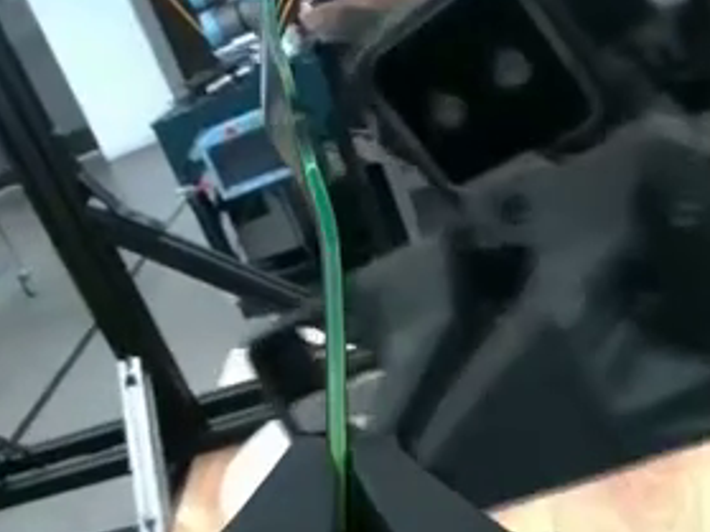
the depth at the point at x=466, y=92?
Depth: 19.0 cm.
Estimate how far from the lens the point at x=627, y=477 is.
49.6 cm, roughly.
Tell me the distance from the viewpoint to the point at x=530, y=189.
16.7 cm.
